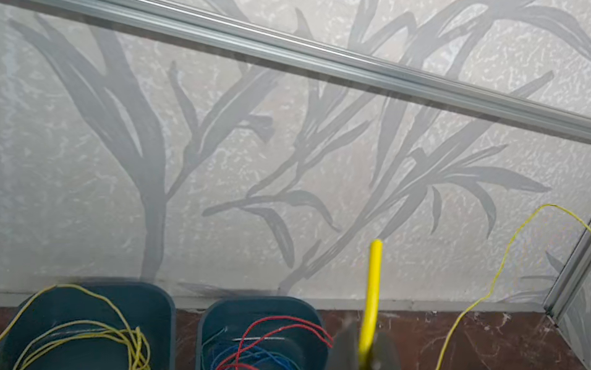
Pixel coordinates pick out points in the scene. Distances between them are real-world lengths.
Work out how far the spot at (89, 300) is from the spot at (22, 168).
Around 0.17 m.

Relative to the camera, is the spot at (520, 317) farther off than the spot at (54, 244)? Write 1 for yes and 0 for no.
1

Is the spot at (22, 168) or is the spot at (181, 242) the farther one from the camera?
The spot at (181, 242).

Estimate the distance from the camera to the spot at (89, 300).
Around 0.58 m.

Distance of the spot at (148, 221) from the lens?
Around 0.63 m.

